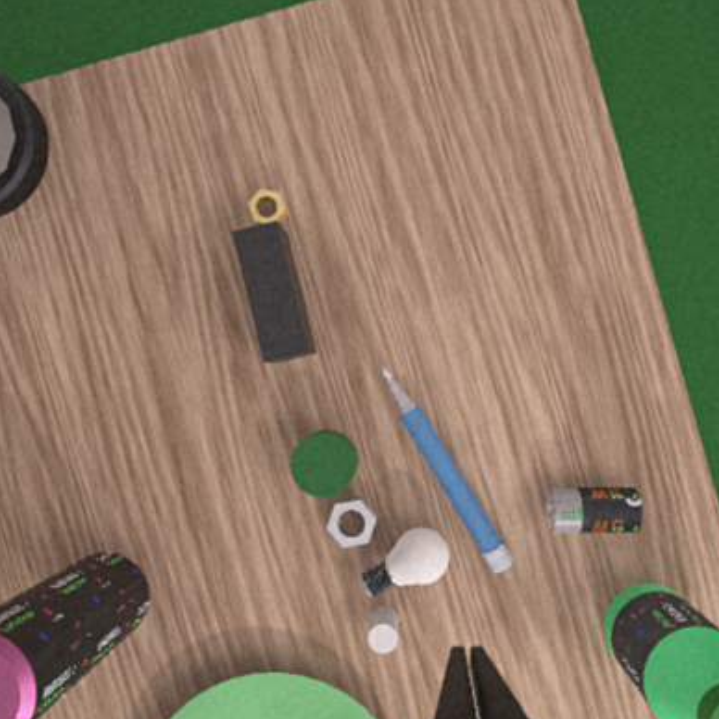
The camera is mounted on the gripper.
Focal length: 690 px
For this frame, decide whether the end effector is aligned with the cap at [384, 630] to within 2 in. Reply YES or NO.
NO
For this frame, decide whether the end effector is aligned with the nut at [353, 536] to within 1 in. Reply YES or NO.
NO
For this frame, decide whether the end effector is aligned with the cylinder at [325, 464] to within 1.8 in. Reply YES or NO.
NO
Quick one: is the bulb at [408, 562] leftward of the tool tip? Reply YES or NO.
YES
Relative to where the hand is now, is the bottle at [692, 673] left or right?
Right
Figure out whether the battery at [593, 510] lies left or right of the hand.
Right
